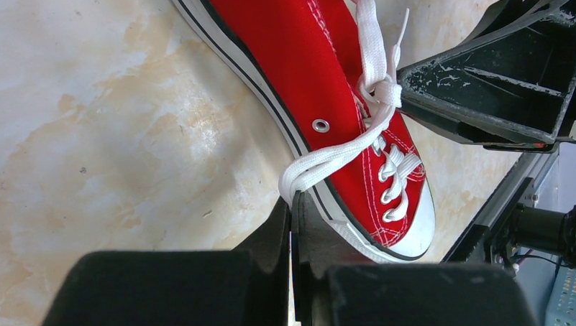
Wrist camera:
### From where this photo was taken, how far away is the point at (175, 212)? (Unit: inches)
5.8

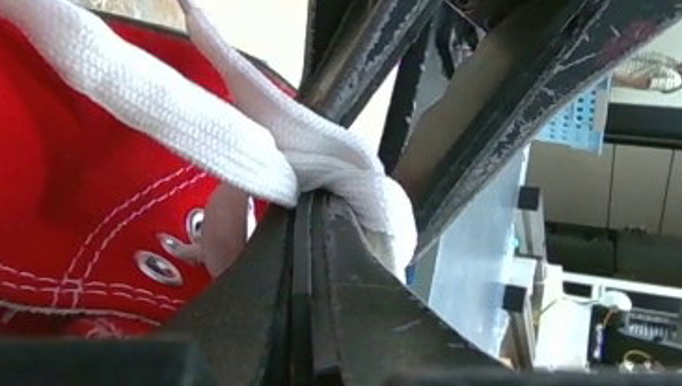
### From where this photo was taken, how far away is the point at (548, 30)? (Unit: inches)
5.9

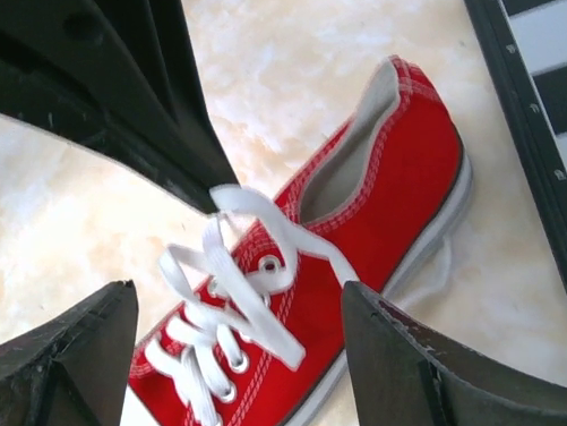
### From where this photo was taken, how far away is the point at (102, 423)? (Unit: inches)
4.5

